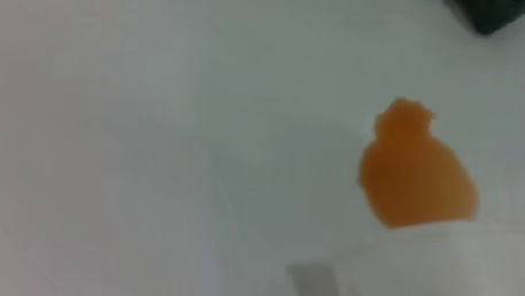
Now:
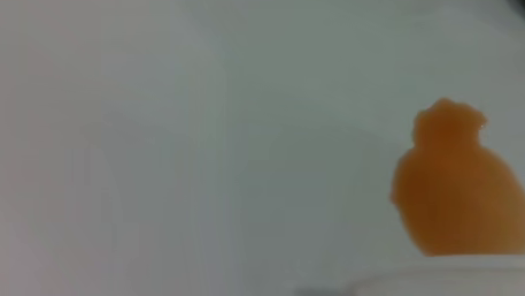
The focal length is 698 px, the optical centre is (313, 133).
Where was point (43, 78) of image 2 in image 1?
[68, 91]
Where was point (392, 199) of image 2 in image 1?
[358, 183]
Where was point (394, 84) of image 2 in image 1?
[359, 87]
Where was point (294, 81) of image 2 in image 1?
[276, 87]
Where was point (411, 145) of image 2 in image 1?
[373, 138]
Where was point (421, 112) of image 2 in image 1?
[380, 110]
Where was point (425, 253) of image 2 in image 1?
[388, 226]
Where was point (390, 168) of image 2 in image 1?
[356, 157]
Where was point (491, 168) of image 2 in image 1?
[439, 154]
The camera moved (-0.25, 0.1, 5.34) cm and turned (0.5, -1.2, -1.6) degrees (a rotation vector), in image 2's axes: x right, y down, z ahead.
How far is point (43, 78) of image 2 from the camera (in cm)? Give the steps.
Match in image 1: (68, 91)
Lens distortion: small
Without the rotation = (68, 91) rotated by (-0.5, 1.2, 1.6) degrees = (86, 91)
Disparity in x = 86 - 43 = 43 px
Pixels from centre = 86 - 313 = -227 px
Depth = (focal length * move right - pixels from centre * move ahead) / disparity = (698 * (-0.25) - (-227) * 5.34) / 43 = (-174.5 - (-1212.18)) / 43 = 1037.68 / 43 = 24.1 cm
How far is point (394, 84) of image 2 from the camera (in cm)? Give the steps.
Match in image 1: (359, 87)
Lens distortion: small
Without the rotation = (359, 87) rotated by (-0.5, 1.2, 1.6) degrees = (375, 95)
Disparity in x = 375 - 394 = -19 px
Pixels from centre = 375 - 313 = 62 px
Depth = (focal length * move right - pixels from centre * move ahead) / disparity = (698 * (-0.25) - 62 * 5.34) / (-19) = (-174.5 - 331.08) / (-19) = -505.58 / (-19) = 26.6 cm
